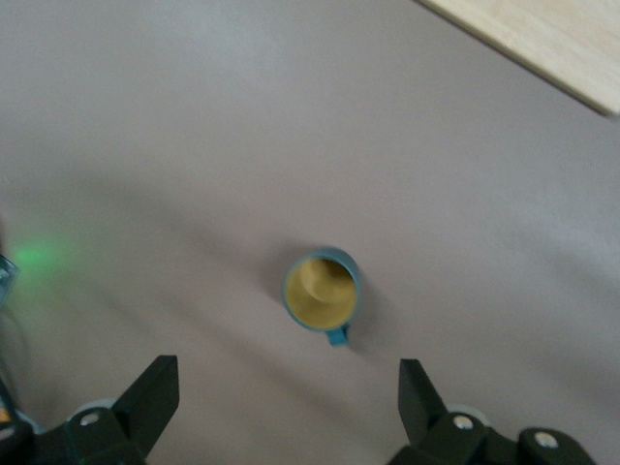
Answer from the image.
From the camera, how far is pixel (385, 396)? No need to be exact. around 19 inches
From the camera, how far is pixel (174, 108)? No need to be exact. around 20 inches
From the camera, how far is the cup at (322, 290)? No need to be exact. around 18 inches
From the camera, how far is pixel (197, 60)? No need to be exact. around 19 inches
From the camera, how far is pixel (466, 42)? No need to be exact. around 17 inches
